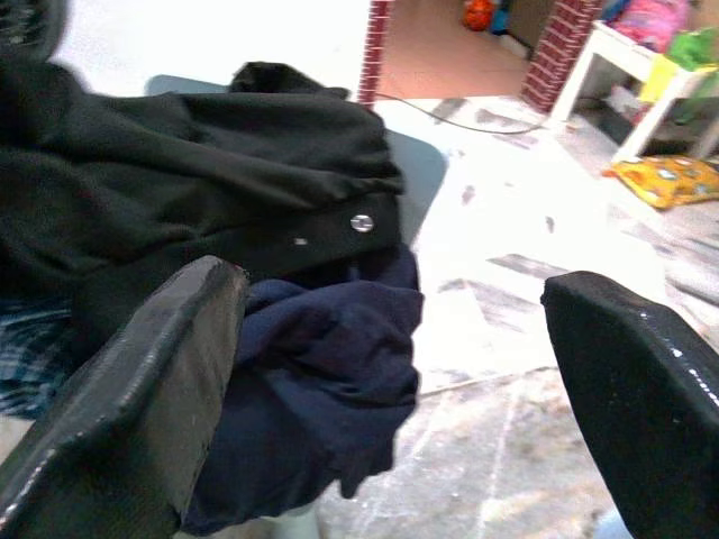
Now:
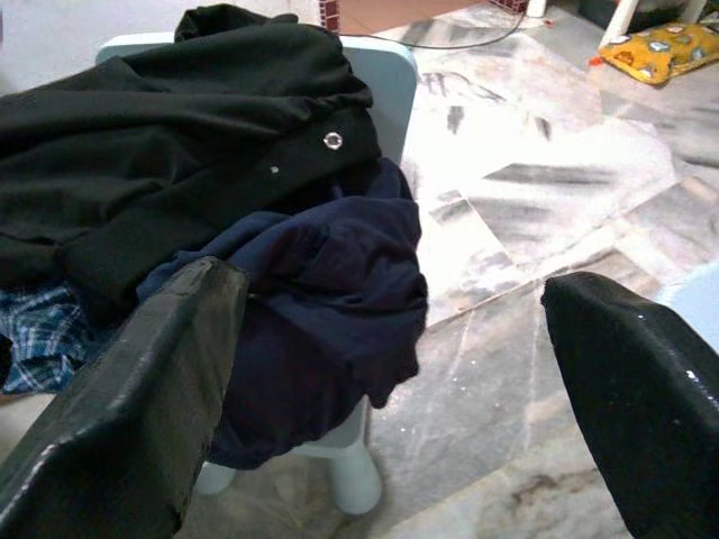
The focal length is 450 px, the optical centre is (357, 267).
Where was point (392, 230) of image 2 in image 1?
[398, 321]
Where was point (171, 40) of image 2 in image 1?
[225, 85]
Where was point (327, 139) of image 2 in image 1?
[356, 221]
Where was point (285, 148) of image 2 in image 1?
[316, 223]
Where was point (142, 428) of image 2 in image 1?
on the gripper
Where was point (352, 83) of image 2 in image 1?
[388, 169]
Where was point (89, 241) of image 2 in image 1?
[105, 278]
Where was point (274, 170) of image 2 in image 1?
[301, 242]
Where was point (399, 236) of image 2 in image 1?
[403, 328]
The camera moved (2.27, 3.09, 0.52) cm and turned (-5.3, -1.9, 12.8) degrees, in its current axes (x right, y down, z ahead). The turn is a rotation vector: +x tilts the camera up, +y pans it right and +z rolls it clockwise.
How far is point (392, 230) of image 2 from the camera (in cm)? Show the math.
Match in image 1: (398, 321)
Lens distortion: small
With the camera's turn undone = (398, 321) rotated by (5.3, 1.9, -12.8) degrees = (419, 268)
Disparity in y = 268 - 230 = 38 px
Pixels from centre = 268 - 267 = 1 px
Depth = (focal length · move down - pixels from centre · move ahead) / disparity = (450 · 3.09 - 1 · 0.52) / 38 = (1390.5 - 0.52) / 38 = 1389.98 / 38 = 36.6 cm
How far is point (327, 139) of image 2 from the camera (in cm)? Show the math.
Match in image 1: (356, 221)
Lens distortion: small
With the camera's turn undone = (356, 221) rotated by (5.3, 1.9, -12.8) degrees = (356, 178)
Disparity in y = 178 - 139 = 39 px
Pixels from centre = 178 - 267 = -89 px
Depth = (focal length · move down - pixels from centre · move ahead) / disparity = (450 · 3.09 - (-89) · 0.52) / 39 = (1390.5 - (-46.28)) / 39 = 1436.78 / 39 = 36.8 cm
